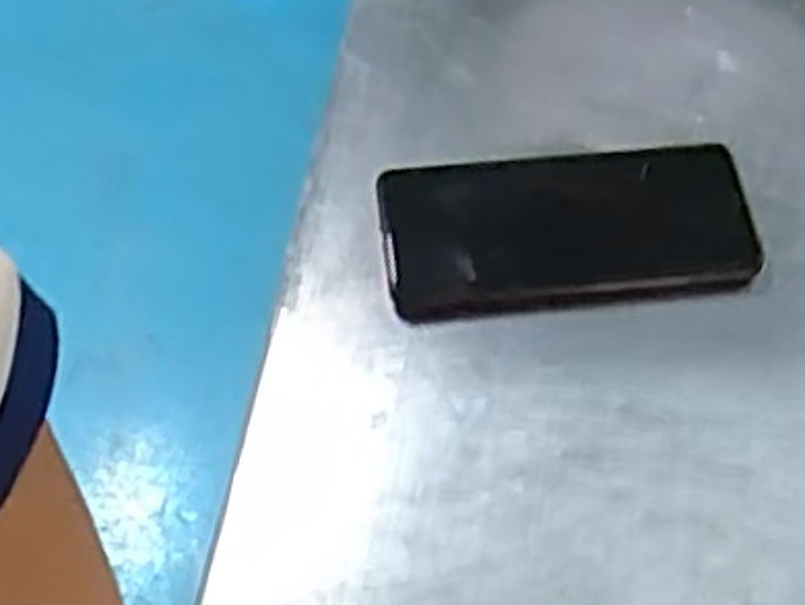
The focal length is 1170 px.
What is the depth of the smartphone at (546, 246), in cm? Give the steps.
Edges: (383, 251), (751, 210)
Actual span across the view ≈ 16.0 cm
Apparent span = √((751 - 383)² + (251 - 210)²) = 370 px
Distance from the camera = focal length · actual span / apparent span = 1170 · 16.0 / 370 = 50.6 cm
